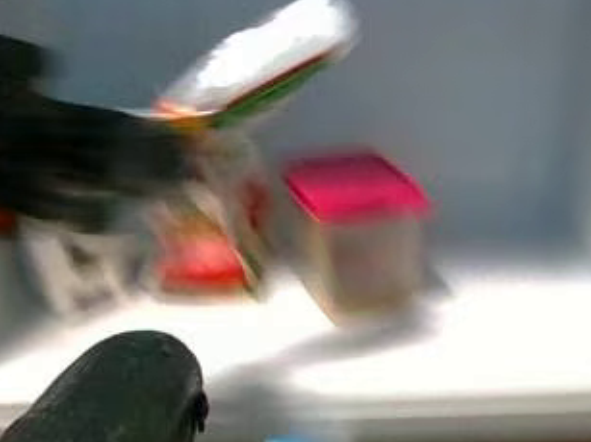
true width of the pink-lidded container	7.3 cm
